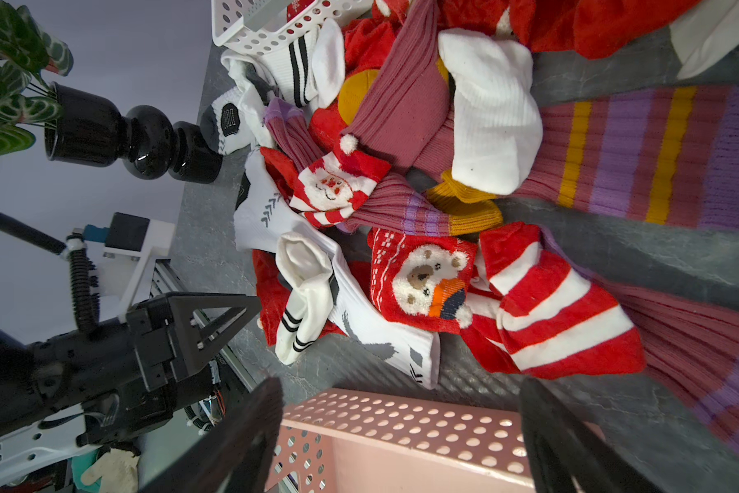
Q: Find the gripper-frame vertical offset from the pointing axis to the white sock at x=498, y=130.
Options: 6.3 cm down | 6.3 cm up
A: 6.3 cm up
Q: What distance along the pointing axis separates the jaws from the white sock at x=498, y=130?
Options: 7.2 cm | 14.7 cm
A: 14.7 cm
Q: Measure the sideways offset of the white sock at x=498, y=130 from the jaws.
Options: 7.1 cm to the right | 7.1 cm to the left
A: 7.1 cm to the right
